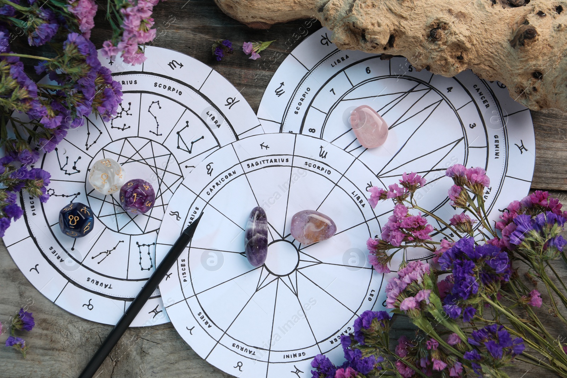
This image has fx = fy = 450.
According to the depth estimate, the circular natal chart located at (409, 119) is 256 mm from the camera.
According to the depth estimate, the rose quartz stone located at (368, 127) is 249 mm from the camera.
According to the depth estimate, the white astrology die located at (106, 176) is 241 mm from the camera.
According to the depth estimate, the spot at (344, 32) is 230 mm from the camera.
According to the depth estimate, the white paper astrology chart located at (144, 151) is 250 mm from the camera.
